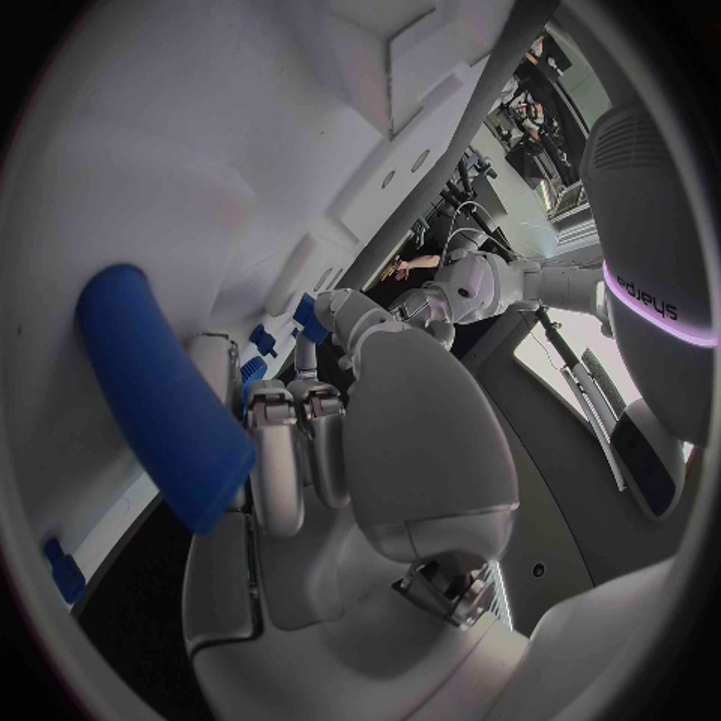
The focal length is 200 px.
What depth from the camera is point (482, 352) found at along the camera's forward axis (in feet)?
8.606

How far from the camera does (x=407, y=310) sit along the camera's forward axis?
0.343m

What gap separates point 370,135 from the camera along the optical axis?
0.079 meters

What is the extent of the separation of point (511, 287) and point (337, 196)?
47.5cm

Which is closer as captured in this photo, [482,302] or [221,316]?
[221,316]

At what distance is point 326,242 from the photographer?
12.1 cm

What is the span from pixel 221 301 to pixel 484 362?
10.157 feet

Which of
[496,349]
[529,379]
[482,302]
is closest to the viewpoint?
[482,302]

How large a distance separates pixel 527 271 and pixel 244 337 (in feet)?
2.046

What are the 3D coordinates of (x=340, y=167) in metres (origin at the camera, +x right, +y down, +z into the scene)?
(-0.007, -0.076, 0.083)

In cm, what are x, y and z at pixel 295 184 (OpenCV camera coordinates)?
(-2.4, -5.7, 6.9)

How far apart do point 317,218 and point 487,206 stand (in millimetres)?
1587

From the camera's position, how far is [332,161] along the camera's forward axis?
76 millimetres

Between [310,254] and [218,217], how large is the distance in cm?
7.9

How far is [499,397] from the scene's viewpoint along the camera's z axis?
2.077 meters

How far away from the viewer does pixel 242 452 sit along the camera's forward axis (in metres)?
0.027

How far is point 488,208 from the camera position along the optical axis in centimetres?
108.7

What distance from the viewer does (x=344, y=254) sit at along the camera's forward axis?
0.183m

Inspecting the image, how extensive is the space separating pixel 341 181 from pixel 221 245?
0.078 metres

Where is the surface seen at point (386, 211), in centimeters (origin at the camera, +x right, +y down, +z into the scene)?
(3.4, -12.2, 18.5)

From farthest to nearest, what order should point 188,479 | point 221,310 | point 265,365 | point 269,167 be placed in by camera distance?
point 265,365 → point 221,310 → point 269,167 → point 188,479

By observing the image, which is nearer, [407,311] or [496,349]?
[407,311]

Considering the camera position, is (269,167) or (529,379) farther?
(529,379)
